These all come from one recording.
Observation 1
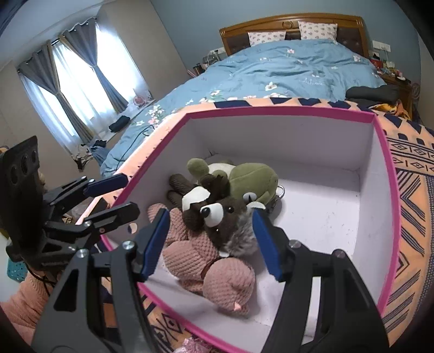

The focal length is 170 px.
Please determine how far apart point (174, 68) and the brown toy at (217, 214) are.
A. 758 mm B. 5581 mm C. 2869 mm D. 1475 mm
C
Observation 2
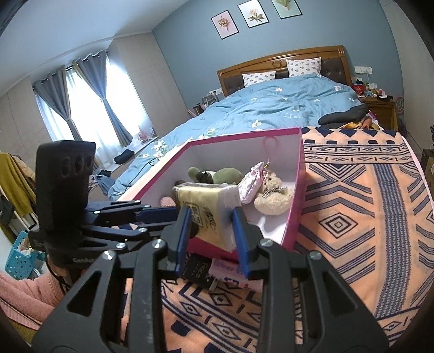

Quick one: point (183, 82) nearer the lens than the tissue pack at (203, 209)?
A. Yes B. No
B
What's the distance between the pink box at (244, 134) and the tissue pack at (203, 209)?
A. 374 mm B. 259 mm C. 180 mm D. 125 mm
B
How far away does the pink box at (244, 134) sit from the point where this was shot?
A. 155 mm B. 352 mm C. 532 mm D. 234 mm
B
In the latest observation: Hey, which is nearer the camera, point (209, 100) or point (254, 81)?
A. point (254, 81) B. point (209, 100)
A
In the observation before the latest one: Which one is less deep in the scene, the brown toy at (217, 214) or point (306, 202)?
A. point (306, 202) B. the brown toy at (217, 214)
B
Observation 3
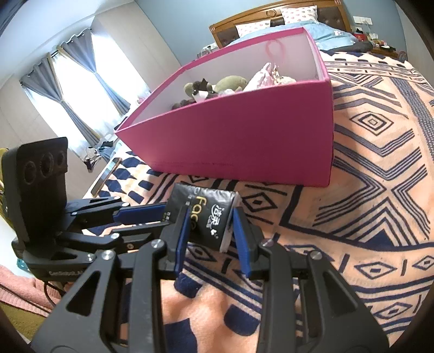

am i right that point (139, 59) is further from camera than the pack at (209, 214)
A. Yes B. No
A
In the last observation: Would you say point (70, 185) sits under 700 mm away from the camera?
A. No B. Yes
A
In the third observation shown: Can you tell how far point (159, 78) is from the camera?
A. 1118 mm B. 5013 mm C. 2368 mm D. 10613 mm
C
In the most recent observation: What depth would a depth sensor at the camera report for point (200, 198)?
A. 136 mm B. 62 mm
A
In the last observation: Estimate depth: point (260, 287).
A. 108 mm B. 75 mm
A
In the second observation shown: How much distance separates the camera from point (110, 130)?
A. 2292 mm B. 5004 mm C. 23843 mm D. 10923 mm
A
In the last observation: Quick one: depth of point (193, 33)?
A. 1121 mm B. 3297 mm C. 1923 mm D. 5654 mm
C
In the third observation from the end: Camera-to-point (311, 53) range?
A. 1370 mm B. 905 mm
B
